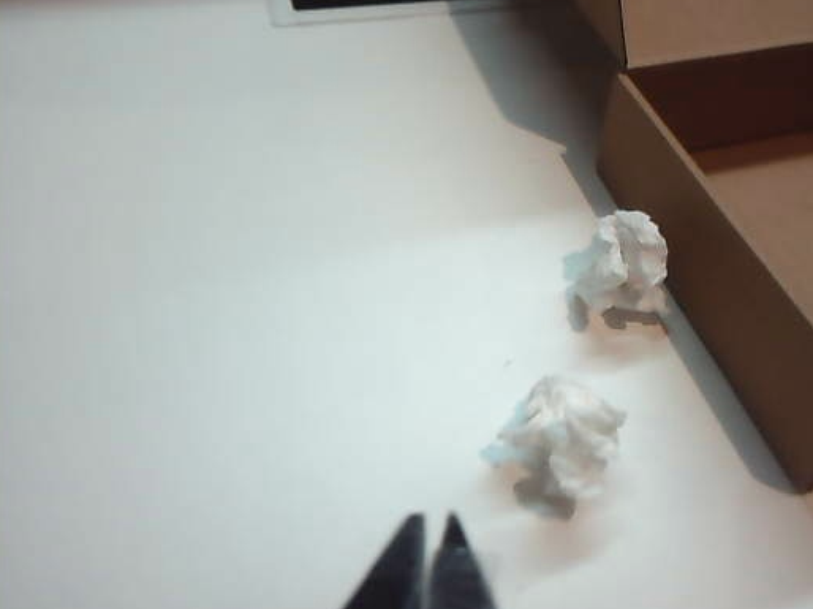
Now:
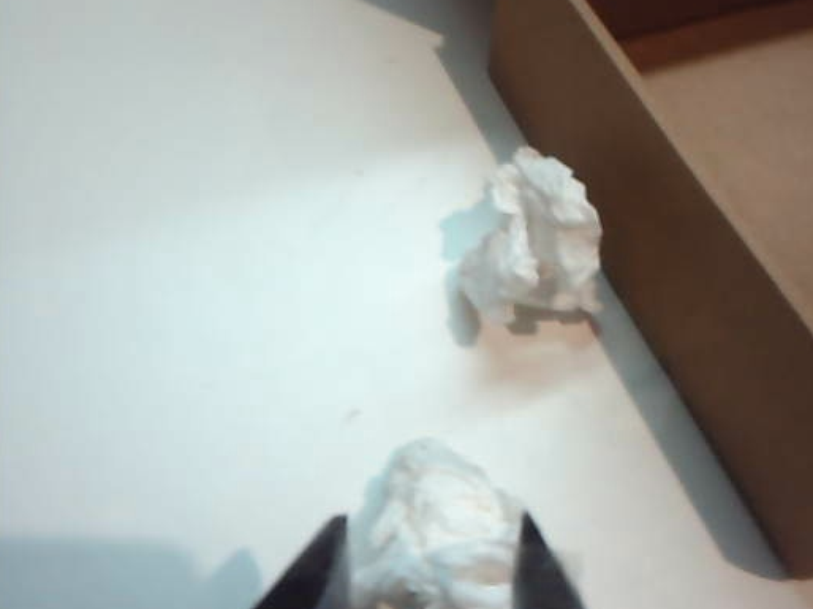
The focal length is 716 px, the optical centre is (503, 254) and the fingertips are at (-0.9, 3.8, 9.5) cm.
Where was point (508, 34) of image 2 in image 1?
[611, 145]
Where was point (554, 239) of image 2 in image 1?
[638, 256]
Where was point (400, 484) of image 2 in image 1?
[541, 389]
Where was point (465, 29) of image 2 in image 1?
[581, 143]
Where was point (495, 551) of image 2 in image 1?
[598, 414]
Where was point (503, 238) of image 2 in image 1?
[606, 257]
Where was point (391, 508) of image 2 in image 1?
[536, 398]
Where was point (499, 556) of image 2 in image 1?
[605, 417]
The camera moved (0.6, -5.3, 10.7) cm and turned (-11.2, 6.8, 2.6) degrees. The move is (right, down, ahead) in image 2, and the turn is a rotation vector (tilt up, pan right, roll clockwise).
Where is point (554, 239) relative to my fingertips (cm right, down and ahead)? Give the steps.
Match in image 1: (638, 256)
Lens distortion: small
With the camera's turn undone = (638, 256) rotated by (11.2, -6.8, -2.6) degrees = (550, 111)
Disparity in y = 111 - 239 = -128 px
Pixels from centre = 111 - 254 = -143 px
Depth = (focal length · move down - pixels from centre · move ahead) / disparity = (716 · (-5.3) - (-143) · 10.7) / (-128) = (-3794.8 - (-1530.1)) / (-128) = -2264.7 / (-128) = 17.7 cm
Right of the camera = (x - centre x) · depth / focal length = (554 - 503) · 17.7 / 716 = 1.3 cm
Down from the camera = (y - centre y) · depth / focal length = (239 - 254) · 17.7 / 716 = -0.4 cm
Offset = (right, down, depth) - fingertips = (1.3, -0.4, 17.7) - (-0.9, 3.8, 9.5) = (2.2, -4.2, 8.2) cm
Between the fingers? no
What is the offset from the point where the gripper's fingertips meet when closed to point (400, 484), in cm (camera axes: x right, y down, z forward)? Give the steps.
Match in image 1: (541, 389)
Lens distortion: small
With the camera's turn undone = (541, 389) rotated by (11.2, -6.8, -2.6) degrees = (459, 247)
Disparity in y = 247 - 484 = -237 px
Pixels from centre = 247 - 254 = -7 px
Depth = (focal length · move down - pixels from centre · move ahead) / disparity = (716 · (-5.3) - (-7) · 10.7) / (-237) = (-3794.8 - (-74.9)) / (-237) = -3719.9 / (-237) = 15.7 cm
Right of the camera = (x - centre x) · depth / focal length = (400 - 503) · 15.7 / 716 = -2.3 cm
Down from the camera = (y - centre y) · depth / focal length = (484 - 254) · 15.7 / 716 = 5.0 cm
Offset = (right, down, depth) - fingertips = (-2.3, 5.0, 15.7) - (-0.9, 3.8, 9.5) = (-1.4, 1.2, 6.2) cm
Between the fingers? no
